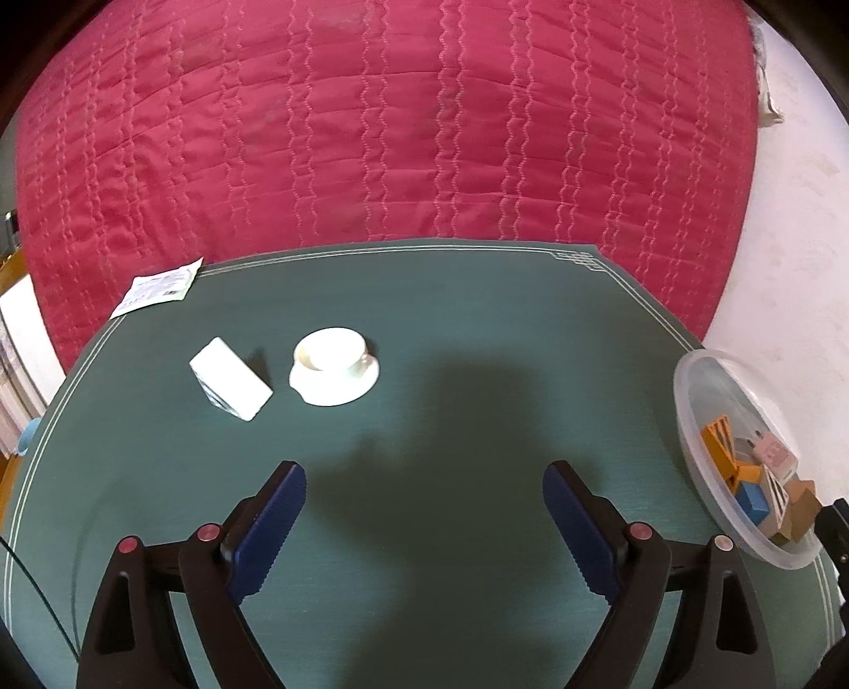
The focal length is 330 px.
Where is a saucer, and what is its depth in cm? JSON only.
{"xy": [332, 390], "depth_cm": 21.6}
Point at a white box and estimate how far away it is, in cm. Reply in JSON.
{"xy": [231, 379], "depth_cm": 20.0}
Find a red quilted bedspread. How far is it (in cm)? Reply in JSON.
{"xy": [372, 133], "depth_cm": 34.8}
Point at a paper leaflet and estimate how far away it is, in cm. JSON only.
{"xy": [159, 286], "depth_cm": 34.4}
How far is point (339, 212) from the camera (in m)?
0.412
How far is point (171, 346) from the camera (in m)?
0.261
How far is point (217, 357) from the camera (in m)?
0.195
